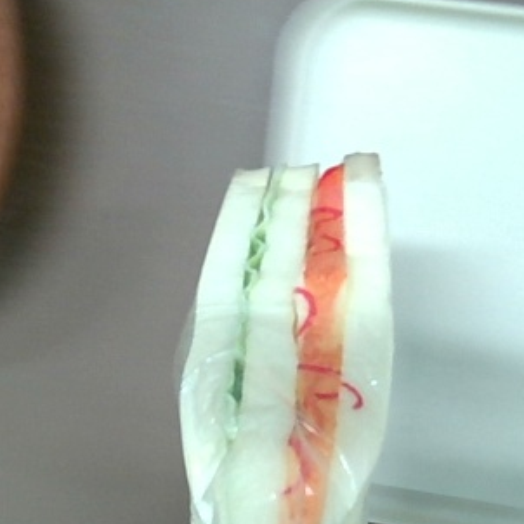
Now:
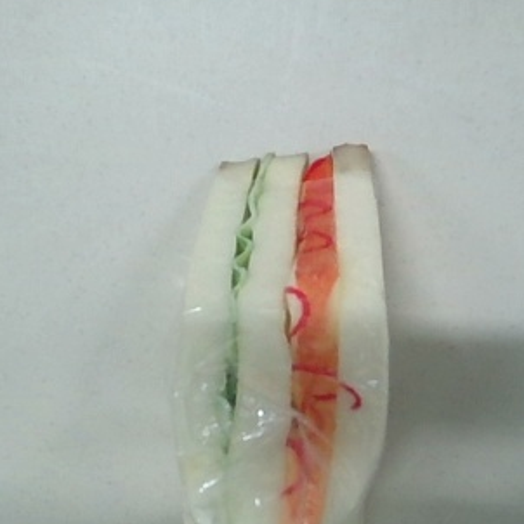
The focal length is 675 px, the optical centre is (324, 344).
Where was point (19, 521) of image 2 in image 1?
[399, 420]
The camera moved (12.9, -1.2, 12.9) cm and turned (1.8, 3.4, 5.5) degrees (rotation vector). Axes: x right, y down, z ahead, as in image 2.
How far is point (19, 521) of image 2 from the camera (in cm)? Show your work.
Same point in image 1: (399, 420)
Lens distortion: small
Corrected for the turn = (399, 420) rotated by (-1.8, -3.4, -5.5) degrees = (367, 435)
Disparity in x = 367 - 19 = 348 px
Pixels from centre = 367 - 324 = 43 px
Depth = (focal length * move right - pixels from centre * move ahead) / disparity = (675 * 12.9 - 43 * 12.9) / 348 = (8707.5 - 554.7) / 348 = 8152.8 / 348 = 23.4 cm
